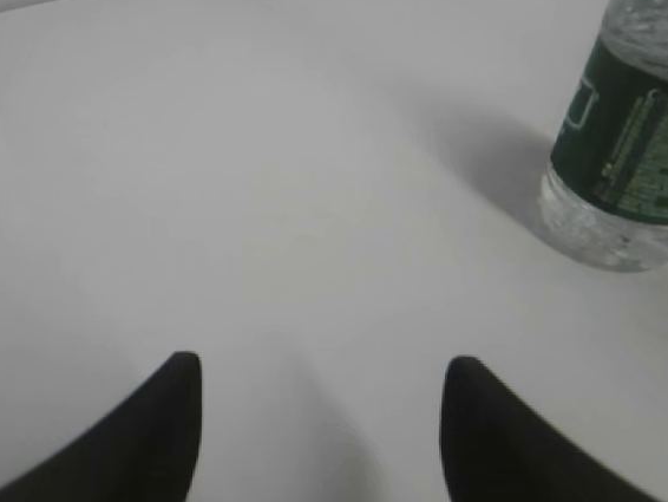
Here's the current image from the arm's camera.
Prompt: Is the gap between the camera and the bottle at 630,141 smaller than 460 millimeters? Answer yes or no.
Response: yes

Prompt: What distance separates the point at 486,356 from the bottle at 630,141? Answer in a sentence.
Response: The vector from the point at 486,356 to the bottle at 630,141 has a length of 83 millimeters.

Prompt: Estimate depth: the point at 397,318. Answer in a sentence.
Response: The photo places the point at 397,318 at a depth of 202 millimeters.

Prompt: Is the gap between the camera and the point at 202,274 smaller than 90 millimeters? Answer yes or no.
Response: no

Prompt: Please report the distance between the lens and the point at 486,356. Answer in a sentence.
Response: The point at 486,356 has a depth from the camera of 193 millimeters.

